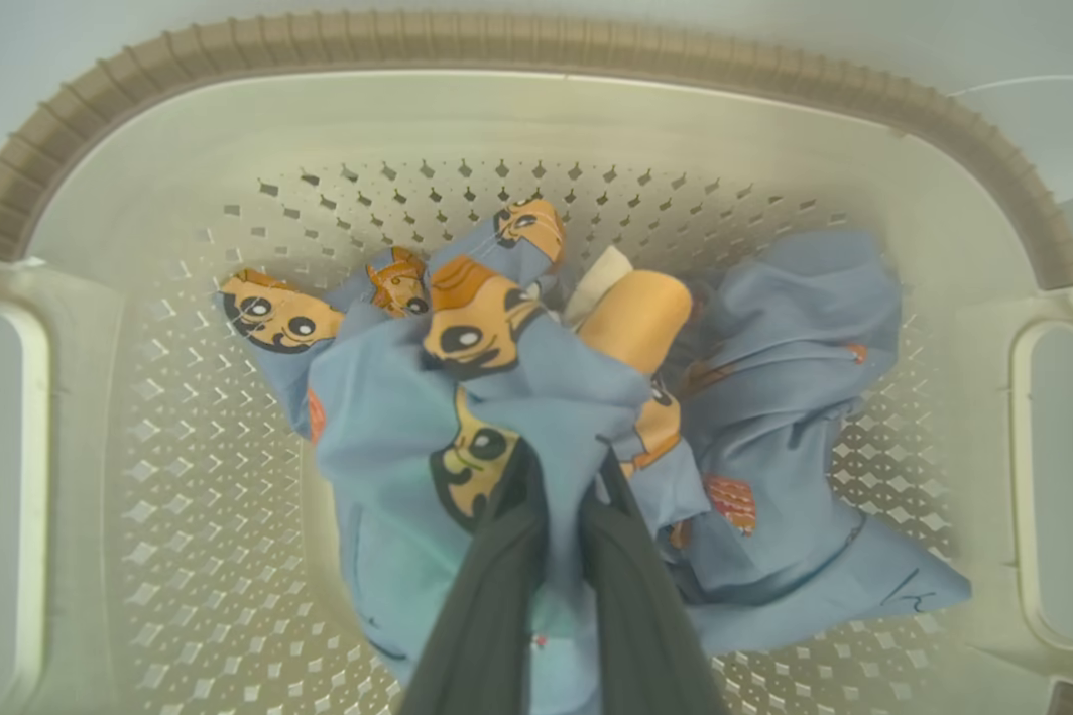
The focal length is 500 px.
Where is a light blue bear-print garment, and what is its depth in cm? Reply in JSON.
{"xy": [791, 568], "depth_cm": 14.8}
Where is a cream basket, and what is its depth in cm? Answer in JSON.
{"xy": [288, 142], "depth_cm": 13.2}
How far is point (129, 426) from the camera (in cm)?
13.8
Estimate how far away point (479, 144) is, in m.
0.146
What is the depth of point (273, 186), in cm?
14.5
